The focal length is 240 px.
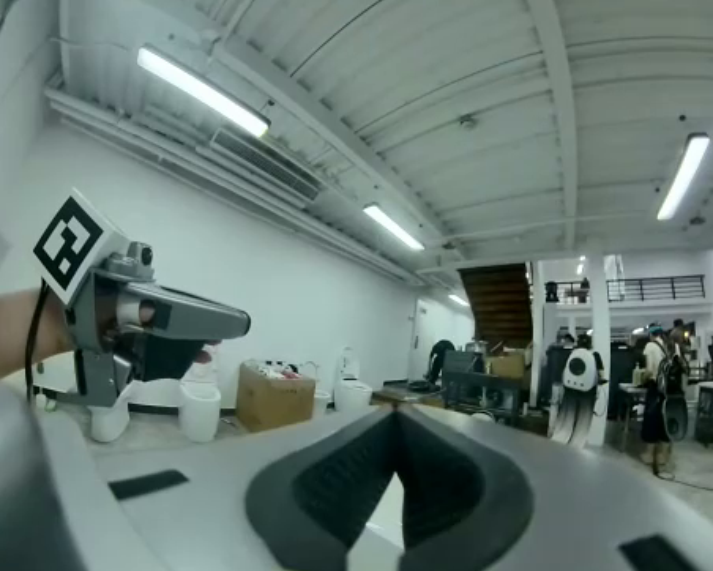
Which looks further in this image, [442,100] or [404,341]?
[404,341]

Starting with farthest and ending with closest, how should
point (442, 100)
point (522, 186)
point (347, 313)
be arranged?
point (347, 313) → point (522, 186) → point (442, 100)

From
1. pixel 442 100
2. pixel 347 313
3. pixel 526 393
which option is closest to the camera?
pixel 442 100

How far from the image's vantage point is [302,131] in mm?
2077

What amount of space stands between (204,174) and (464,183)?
2.844 meters

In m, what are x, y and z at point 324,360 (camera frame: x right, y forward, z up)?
(-0.540, 3.780, -1.203)

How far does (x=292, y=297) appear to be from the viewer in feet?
11.434

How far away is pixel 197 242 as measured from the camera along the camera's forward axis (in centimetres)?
262.4

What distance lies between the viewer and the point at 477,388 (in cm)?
326.7

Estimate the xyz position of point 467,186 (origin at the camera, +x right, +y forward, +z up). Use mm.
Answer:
(1229, 2375, 1137)

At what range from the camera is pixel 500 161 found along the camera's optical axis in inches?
73.51

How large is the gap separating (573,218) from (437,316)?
482.3cm

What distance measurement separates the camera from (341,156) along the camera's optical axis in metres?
2.343

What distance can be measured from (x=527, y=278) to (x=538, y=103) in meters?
3.459

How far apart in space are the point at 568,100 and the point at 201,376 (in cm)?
394.3

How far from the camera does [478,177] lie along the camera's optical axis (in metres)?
2.177

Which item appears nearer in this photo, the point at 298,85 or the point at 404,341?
the point at 298,85

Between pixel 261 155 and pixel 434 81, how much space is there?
1.765 meters

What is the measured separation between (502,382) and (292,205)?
11.908ft

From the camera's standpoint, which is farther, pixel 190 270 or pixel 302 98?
pixel 190 270

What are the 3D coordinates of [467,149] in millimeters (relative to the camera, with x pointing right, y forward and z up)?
(989, 1861, 1287)

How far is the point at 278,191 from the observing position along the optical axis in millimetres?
2717

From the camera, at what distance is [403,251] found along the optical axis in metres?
4.431
